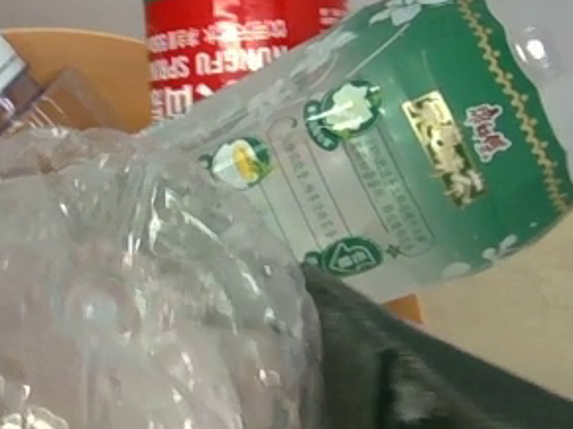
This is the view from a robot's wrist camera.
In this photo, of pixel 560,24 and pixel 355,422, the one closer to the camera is pixel 355,422.
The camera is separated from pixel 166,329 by 11.6 cm.
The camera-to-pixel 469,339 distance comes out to 55.6 cm.
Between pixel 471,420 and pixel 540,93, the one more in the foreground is pixel 471,420.
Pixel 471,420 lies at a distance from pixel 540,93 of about 11.7 cm.
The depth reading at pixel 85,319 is 11.4 cm.
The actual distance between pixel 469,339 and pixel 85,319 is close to 46.6 cm.
